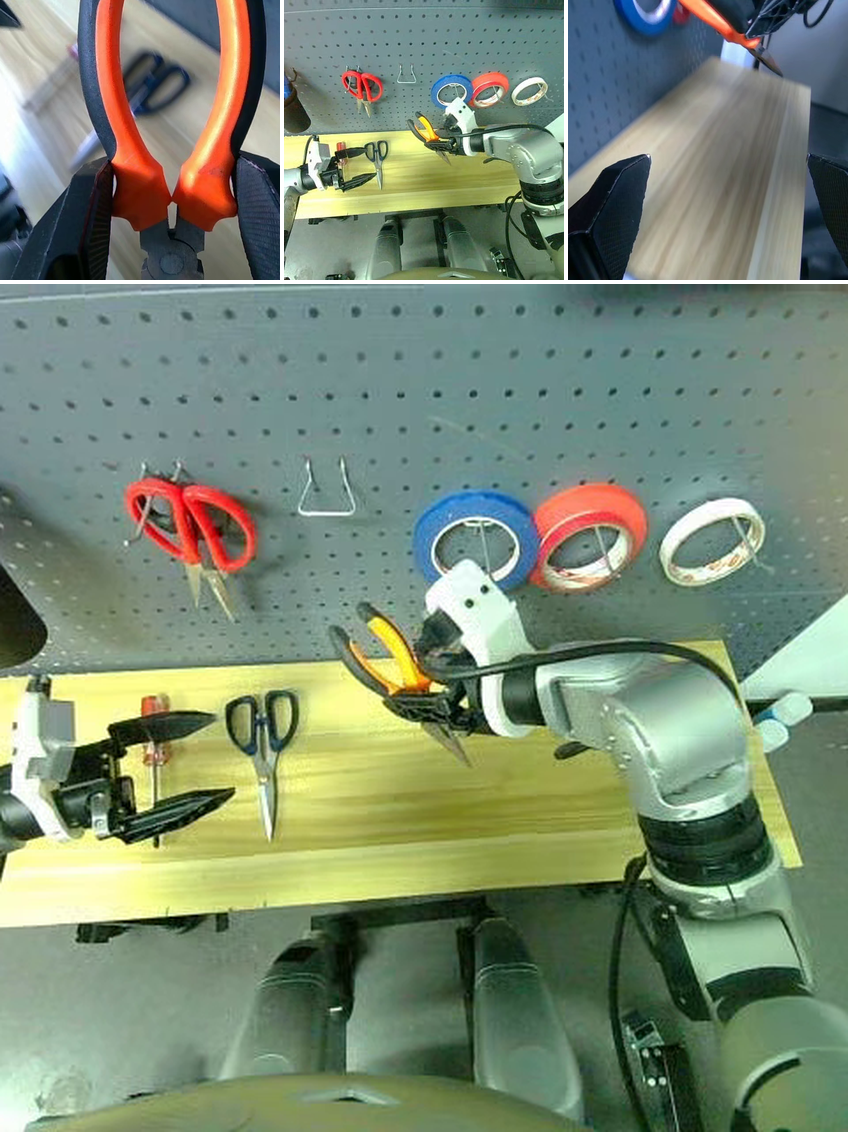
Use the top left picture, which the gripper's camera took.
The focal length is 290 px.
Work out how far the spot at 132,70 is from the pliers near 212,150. 28.0 cm
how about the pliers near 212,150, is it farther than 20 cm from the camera no
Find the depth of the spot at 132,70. 35.4 cm
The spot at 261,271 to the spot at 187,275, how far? 3.2 cm
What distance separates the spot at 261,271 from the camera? 7.4 cm
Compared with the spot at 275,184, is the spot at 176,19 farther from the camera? yes
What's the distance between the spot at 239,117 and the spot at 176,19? 32.1 cm
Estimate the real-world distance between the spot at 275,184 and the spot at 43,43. 42.1 cm
